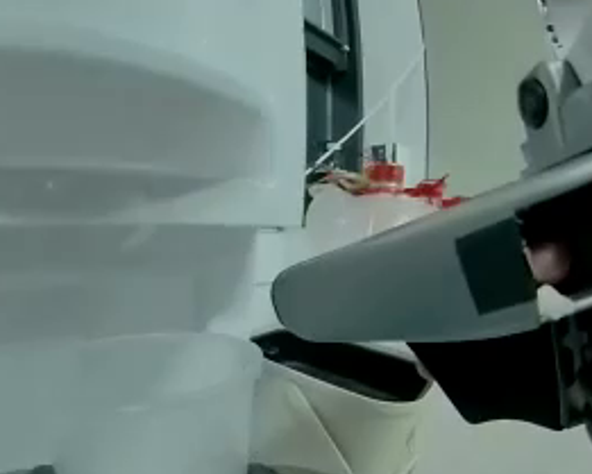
Question: How far is point (382, 314) to the translucent plastic cup at (153, 463)?
Answer: 6.6 centimeters

Question: Of the translucent plastic cup at (153, 463) and point (407, 21), which one is farther from the camera?
Answer: point (407, 21)

Question: Depth estimate for point (400, 182), please.
Answer: 65.3 centimeters

Question: I'd like the distance from the camera to point (382, 314).
Answer: 9.1 centimeters

Question: At what distance from the camera does point (121, 463) appear?
Answer: 5.3 centimeters

Question: How much distance separates the camera from point (7, 171)?
Answer: 8.3 centimeters

Question: From this vantage point, how far off is point (300, 150)?
Answer: 20.5 centimeters

